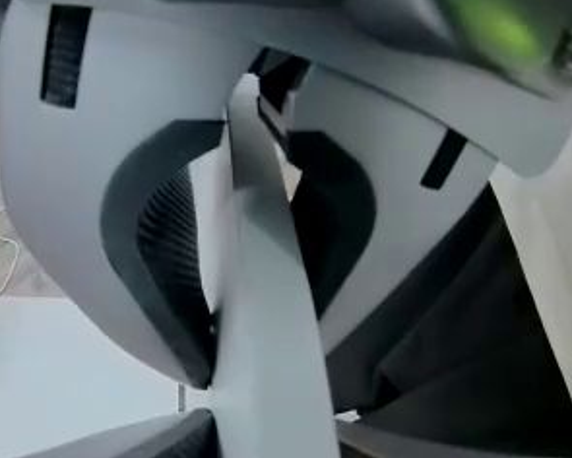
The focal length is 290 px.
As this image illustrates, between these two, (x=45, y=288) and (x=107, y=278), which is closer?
(x=107, y=278)

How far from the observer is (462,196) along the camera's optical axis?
0.252 feet

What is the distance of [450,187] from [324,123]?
38mm

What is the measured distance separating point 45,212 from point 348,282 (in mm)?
84

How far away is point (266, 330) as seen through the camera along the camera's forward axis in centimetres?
5.9

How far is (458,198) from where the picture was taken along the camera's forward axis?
3.04 inches

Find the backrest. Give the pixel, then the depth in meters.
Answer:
(270,340), 0.058 meters

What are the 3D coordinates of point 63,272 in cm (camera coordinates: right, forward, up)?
(-6.0, 6.5, -1.1)

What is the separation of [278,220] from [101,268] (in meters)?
0.048

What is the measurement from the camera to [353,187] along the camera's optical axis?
0.240 feet

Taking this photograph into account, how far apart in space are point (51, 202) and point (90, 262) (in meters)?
0.018

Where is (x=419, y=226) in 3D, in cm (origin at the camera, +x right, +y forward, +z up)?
(3.7, 8.0, 0.1)

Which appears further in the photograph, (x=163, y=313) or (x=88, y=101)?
(x=163, y=313)

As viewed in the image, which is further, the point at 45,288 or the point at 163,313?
the point at 45,288

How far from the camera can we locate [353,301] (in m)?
0.091

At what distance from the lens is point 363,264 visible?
8.3 cm

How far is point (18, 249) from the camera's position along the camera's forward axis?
83.3cm

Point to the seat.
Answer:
(49, 377)

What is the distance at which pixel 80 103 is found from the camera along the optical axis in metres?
0.056
